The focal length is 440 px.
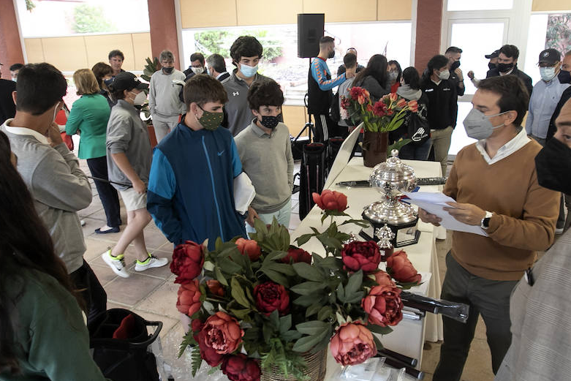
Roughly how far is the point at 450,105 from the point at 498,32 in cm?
226

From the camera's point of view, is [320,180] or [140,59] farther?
[140,59]

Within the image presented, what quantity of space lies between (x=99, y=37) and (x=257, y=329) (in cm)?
958

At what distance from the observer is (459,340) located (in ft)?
6.30

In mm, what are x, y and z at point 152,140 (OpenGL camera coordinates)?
(-1850, 709, -6155)

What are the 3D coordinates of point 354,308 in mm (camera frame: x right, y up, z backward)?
(171, -293, -1106)

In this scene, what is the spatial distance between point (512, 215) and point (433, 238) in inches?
21.9

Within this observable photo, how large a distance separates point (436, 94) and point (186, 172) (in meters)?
3.60

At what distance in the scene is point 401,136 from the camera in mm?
4540

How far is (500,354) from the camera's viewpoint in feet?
6.21

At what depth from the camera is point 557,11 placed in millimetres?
5988

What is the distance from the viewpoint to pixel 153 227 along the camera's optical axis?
182 inches

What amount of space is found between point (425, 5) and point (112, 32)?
6.22m

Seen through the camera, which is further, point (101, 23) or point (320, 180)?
point (101, 23)

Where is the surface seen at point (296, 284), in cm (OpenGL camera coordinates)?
(3, -23, -109)

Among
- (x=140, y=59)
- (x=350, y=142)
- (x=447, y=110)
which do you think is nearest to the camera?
(x=350, y=142)

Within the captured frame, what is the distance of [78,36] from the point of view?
9358 millimetres

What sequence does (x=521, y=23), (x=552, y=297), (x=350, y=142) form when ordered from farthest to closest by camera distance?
1. (x=521, y=23)
2. (x=350, y=142)
3. (x=552, y=297)

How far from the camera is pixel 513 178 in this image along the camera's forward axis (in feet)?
5.48

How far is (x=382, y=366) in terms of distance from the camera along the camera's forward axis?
1.28 metres

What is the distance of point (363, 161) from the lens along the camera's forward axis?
3.35m

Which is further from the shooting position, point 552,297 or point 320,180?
point 320,180

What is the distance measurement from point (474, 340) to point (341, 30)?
5.76 m
